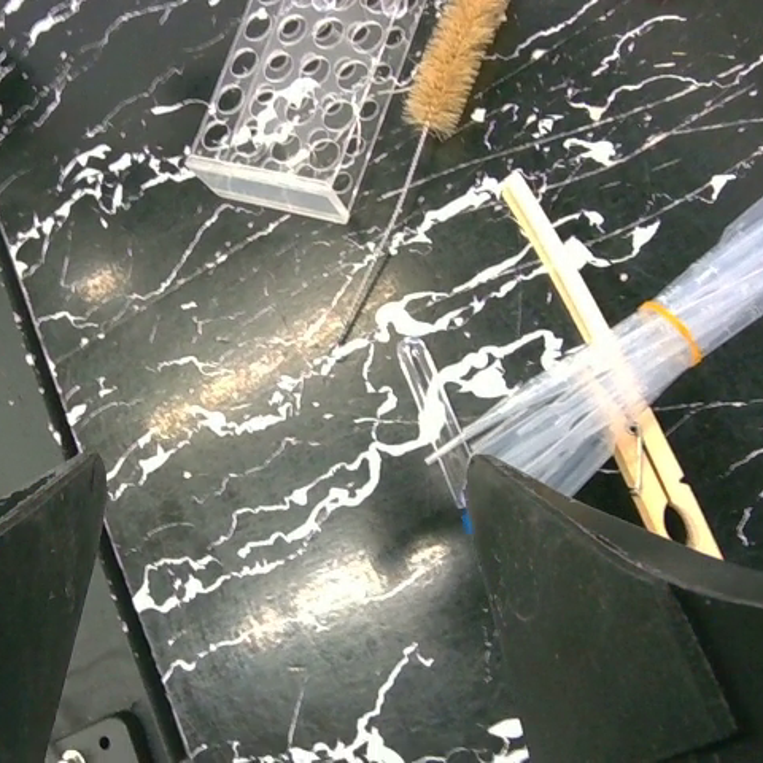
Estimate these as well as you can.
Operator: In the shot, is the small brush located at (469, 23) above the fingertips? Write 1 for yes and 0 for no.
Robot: 1
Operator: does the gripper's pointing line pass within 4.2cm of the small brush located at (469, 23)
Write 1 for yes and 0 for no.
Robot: 0
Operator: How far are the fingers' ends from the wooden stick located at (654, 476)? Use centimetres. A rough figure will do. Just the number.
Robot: 16
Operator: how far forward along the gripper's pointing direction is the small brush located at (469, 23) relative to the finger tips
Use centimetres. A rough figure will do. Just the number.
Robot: 22
